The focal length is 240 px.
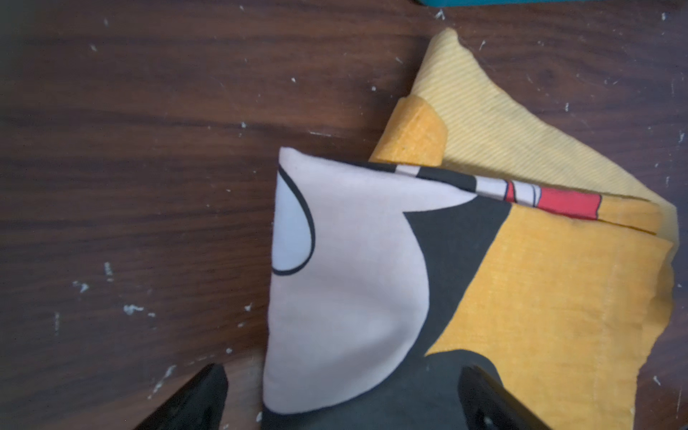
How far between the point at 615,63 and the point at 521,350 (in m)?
0.208

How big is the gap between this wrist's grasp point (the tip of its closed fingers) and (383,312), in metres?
0.032

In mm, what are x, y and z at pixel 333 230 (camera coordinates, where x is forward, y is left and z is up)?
(110, 5, -4)

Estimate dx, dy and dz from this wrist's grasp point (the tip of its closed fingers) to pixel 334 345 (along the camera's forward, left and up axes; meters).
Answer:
(0.021, 0.004, -0.005)

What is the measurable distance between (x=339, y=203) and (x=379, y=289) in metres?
0.043

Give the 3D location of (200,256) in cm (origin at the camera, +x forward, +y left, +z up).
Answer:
(10.4, 6.2, -1.4)

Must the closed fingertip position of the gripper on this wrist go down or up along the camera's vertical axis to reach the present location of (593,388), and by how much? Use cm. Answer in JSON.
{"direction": "down", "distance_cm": 6.1}

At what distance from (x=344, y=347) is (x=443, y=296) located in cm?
5.7

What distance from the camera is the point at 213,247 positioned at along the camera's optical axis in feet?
0.346

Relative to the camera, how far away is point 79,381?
95mm

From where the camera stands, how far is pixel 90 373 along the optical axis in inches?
3.79

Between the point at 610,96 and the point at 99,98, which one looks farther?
the point at 610,96

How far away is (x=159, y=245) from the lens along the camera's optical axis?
0.100 meters

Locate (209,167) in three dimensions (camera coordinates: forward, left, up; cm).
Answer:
(10.2, 5.7, 2.2)

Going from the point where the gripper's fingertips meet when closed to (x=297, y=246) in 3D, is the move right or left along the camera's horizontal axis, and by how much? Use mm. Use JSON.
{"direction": "left", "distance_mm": 21}

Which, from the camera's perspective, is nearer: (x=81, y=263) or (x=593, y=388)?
(x=81, y=263)

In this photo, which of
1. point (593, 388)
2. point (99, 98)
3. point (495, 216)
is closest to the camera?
point (99, 98)

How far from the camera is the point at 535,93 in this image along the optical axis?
0.507ft

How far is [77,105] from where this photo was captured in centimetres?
8.8

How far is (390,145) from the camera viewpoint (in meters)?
0.115

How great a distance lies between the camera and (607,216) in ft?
0.545

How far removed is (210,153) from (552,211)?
0.640 feet

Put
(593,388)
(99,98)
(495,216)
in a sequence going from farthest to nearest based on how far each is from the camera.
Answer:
(593,388), (495,216), (99,98)

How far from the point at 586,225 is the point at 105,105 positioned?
0.265 metres

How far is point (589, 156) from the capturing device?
16.6cm

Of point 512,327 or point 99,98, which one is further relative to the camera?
point 512,327

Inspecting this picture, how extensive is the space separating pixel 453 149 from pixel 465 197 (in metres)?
0.026
